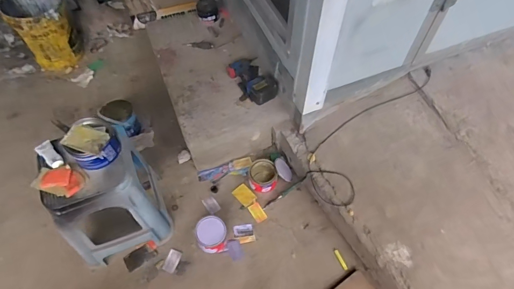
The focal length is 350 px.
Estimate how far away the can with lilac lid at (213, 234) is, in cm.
144.9
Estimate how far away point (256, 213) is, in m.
1.556
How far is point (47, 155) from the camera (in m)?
1.150
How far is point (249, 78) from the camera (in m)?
1.578
